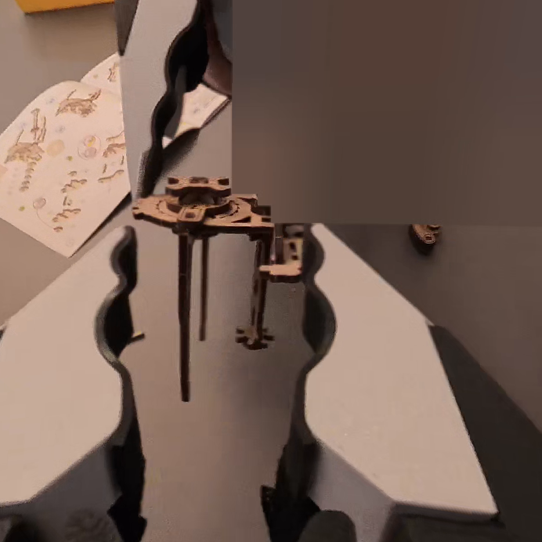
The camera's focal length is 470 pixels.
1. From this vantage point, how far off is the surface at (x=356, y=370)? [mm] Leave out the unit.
85
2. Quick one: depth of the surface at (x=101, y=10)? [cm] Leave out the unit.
49.1
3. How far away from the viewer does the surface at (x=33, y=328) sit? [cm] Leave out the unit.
8.8
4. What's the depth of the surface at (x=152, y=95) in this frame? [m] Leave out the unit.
0.186
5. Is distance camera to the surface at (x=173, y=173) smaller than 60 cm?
yep
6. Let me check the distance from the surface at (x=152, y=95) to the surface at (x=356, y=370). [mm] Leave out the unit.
149
